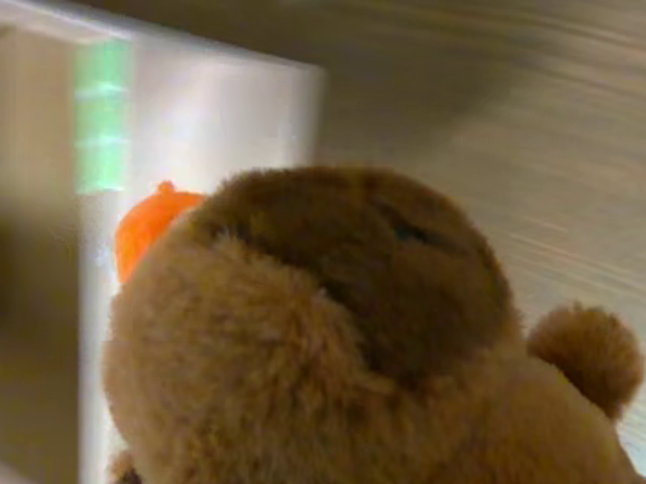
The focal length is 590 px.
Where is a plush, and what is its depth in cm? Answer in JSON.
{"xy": [376, 454], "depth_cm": 6.7}
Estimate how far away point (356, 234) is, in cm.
7.4
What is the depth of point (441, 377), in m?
0.071
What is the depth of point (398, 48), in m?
0.232
